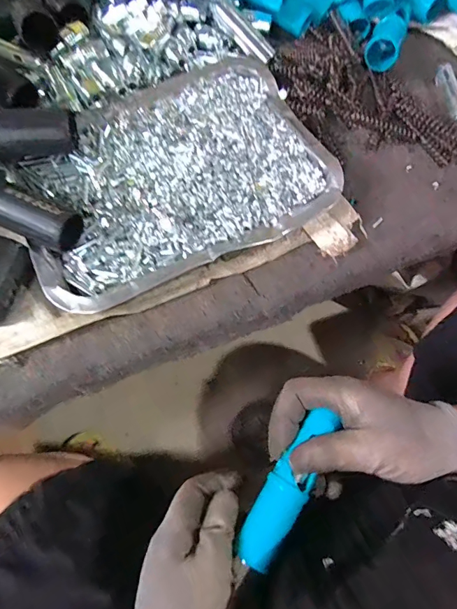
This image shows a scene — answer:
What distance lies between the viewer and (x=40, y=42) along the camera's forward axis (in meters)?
0.36

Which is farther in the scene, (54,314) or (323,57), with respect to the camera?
(323,57)

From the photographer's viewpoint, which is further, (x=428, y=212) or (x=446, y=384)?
(x=446, y=384)

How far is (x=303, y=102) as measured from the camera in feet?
1.23

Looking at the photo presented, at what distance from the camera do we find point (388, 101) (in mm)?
402

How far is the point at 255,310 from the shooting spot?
32.6 centimetres

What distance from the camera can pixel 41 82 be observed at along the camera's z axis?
368 millimetres

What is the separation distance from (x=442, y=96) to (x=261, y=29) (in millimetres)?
197

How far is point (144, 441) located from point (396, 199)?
2.208ft

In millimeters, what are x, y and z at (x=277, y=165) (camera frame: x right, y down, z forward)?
(42, -117, 340)

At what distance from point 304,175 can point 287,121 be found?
5.8 centimetres

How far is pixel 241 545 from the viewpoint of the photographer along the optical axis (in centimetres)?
27.8

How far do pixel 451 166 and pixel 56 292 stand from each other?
0.36 meters

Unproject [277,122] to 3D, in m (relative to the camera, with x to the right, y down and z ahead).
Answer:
(0.043, -0.162, 0.359)

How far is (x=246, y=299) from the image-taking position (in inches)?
12.70

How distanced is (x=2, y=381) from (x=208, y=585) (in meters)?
0.20

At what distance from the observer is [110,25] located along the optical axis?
0.41 m

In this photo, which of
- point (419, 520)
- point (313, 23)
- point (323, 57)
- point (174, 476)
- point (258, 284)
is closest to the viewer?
point (419, 520)

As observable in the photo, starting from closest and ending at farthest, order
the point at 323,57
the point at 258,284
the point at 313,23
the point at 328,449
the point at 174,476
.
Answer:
1. the point at 328,449
2. the point at 258,284
3. the point at 323,57
4. the point at 313,23
5. the point at 174,476

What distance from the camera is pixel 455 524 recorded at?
0.717 ft

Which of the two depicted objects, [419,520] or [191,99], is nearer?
[419,520]

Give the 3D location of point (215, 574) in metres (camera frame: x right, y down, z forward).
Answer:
(-0.008, 0.173, 0.259)

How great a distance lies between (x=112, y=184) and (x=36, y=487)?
260mm
